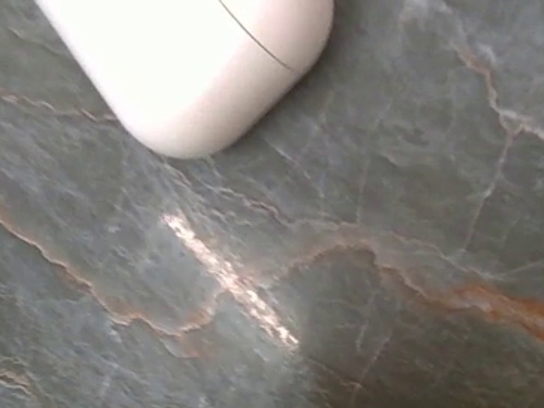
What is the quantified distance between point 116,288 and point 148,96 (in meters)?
0.046

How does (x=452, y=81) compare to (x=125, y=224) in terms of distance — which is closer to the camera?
(x=452, y=81)

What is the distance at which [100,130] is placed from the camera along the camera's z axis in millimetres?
127

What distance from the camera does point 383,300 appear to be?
0.102 metres

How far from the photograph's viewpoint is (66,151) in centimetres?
13.1

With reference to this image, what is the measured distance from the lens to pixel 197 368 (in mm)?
118

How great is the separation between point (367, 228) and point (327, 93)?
25 mm

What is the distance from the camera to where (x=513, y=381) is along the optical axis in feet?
0.303

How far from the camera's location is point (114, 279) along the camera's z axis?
0.126 metres

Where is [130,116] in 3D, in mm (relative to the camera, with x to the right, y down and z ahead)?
(-25, -15, 105)

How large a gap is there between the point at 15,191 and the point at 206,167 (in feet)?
0.168

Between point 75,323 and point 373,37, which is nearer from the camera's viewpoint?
point 373,37

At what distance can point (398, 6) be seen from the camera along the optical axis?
101mm

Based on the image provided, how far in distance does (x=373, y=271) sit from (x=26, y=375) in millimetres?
89

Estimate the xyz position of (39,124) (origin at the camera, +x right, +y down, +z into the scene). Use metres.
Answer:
(-0.052, -0.018, 0.135)

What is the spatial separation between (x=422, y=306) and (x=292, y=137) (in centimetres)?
3.8

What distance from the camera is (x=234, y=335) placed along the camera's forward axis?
0.114 meters

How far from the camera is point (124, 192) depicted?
0.125 metres

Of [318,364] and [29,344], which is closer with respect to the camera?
[318,364]

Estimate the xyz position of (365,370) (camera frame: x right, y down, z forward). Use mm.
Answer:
(17, 30, 103)
